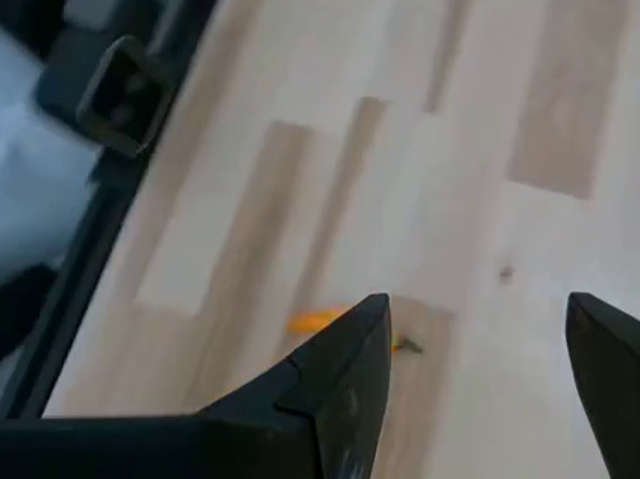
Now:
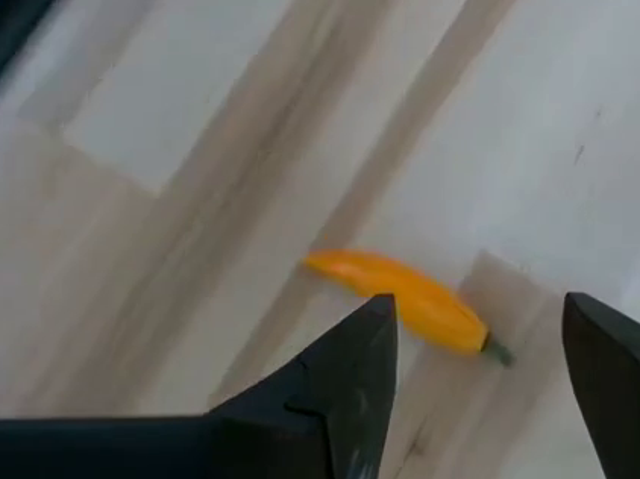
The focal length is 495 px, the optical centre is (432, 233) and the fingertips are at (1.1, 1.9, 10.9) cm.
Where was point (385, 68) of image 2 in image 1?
[304, 207]
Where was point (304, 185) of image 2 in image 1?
[276, 282]
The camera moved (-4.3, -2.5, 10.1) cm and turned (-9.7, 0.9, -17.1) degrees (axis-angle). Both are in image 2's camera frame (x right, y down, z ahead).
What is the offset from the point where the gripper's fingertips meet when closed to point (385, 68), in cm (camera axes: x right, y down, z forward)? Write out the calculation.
In image 1: (304, 207)
Lens distortion: small
Without the rotation = (304, 207) rotated by (9.7, -0.9, 17.1) degrees = (318, 83)
Parallax in x = 318 - 385 = -67 px
Pixels from centre = 318 - 432 = -114 px
Depth = (focal length * move right - pixels from centre * move ahead) / parallax = (495 * (-4.3) - (-114) * 10.1) / (-67) = (-2128.5 - (-1151.4)) / (-67) = -977.1 / (-67) = 14.6 cm
Right of the camera = (x - centre x) * depth / focal length = (385 - 432) * 14.6 / 495 = -1.4 cm
Down from the camera = (y - centre y) * depth / focal length = (68 - 233) * 14.6 / 495 = -4.9 cm
From the fingertips = (right, down, depth) - fingertips = (-1.4, -4.9, 14.6) - (1.1, 1.9, 10.9) = (-2.5, -6.8, 3.7) cm
Between the fingers? no
